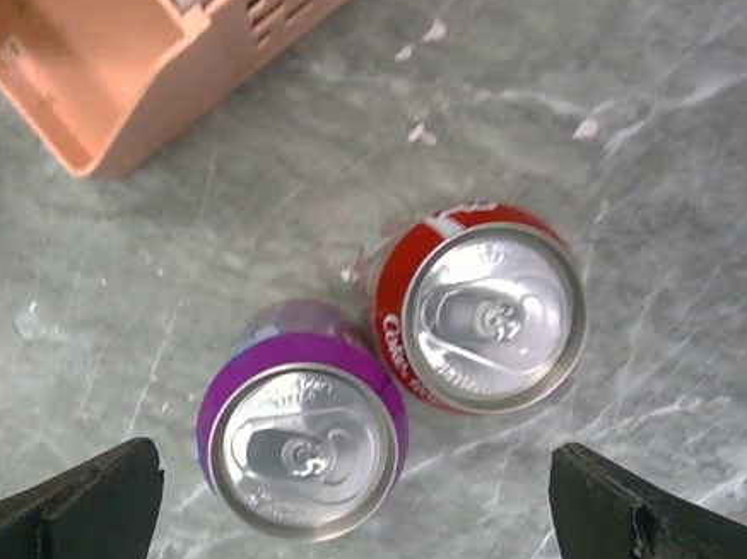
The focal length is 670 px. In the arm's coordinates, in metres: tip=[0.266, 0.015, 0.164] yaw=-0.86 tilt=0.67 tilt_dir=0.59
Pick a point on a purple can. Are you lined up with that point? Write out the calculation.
Purple can: at (301, 424)
Going straight down, the gripper lands at: (356, 397)
Error right in the picture ≈ -0.015 m
Error up in the picture ≈ -0.007 m
Picture right, in the arm's axes = (cos(yaw), sin(yaw)) = (cos(-0.86), sin(-0.86)) = (0.652, -0.758)
Picture up, in the arm's axes = (-sin(yaw), cos(yaw)) = (0.758, 0.652)
Move = error right × picture right + error up × picture up = -0.015 × (0.652, -0.758) + (-0.007) × (0.758, 0.652) = (-0.015, 0.007) m
Target = tip + move = (0.266, 0.015) + (-0.015, 0.007) = (0.251, 0.022) m
Length of the move = √((-0.015)² + 0.007²) = 0.017 m
Lined up (within 0.02 m)? 0.017 < 0.02, so yes
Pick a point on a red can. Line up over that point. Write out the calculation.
Red can: at (476, 313)
Going straight down, the gripper lands at: (356, 397)
Error right in the picture ≈ 0.034 m
Error up in the picture ≈ 0.024 m
Picture right, in the arm's axes = (cos(yaw), sin(yaw)) = (cos(-0.86), sin(-0.86)) = (0.652, -0.758)
Picture up, in the arm's axes = (-sin(yaw), cos(yaw)) = (0.758, 0.652)
Move = error right × picture right + error up × picture up = 0.034 × (0.652, -0.758) + 0.024 × (0.758, 0.652) = (0.040, -0.010) m
Target = tip + move = (0.266, 0.015) + (0.040, -0.010) = (0.306, 0.005) m
Length of the move = √(0.040² + (-0.010)²) = 0.041 m
Lined up already (within 0.02 m)? 0.041 ≥ 0.02, so no
